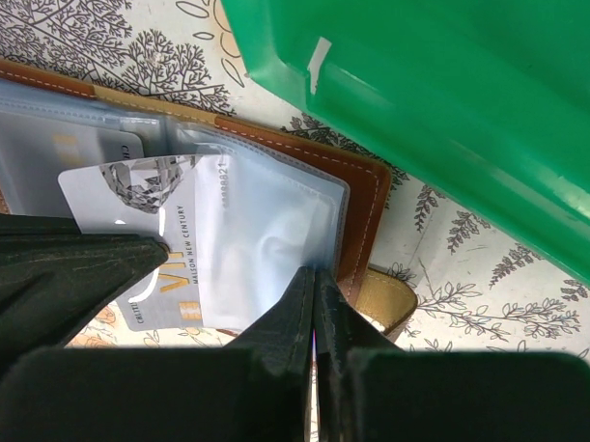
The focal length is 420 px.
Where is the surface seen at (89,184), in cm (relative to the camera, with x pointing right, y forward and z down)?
(-6.4, 13.4, -1.1)

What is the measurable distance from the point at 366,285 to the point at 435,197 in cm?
4.3

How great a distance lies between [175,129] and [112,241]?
0.044 meters

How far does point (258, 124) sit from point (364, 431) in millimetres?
111

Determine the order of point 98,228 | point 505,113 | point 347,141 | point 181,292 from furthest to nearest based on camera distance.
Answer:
point 181,292 > point 98,228 > point 347,141 > point 505,113

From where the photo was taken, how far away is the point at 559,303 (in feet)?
0.415

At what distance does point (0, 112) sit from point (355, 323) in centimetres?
13.4

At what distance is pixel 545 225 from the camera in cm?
7.7

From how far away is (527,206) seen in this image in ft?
0.243

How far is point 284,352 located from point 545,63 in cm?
8.6

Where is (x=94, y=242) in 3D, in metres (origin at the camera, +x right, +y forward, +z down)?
(-0.066, 0.140, 0.007)

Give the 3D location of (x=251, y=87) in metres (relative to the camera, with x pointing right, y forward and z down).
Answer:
(-0.013, 0.124, -0.039)

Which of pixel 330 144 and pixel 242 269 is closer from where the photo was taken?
pixel 330 144

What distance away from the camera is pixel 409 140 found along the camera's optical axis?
0.076m

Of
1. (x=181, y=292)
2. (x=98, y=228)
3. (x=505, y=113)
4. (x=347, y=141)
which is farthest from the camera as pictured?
(x=181, y=292)

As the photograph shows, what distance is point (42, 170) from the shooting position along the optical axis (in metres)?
0.153

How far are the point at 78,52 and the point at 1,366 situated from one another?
108mm

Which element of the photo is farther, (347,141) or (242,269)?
(242,269)

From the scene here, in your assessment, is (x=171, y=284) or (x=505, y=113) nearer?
(x=505, y=113)

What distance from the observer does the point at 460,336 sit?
5.84 inches

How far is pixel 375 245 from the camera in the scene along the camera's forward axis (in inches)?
5.45

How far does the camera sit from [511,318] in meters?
0.136

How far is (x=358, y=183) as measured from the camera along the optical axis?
0.410 feet
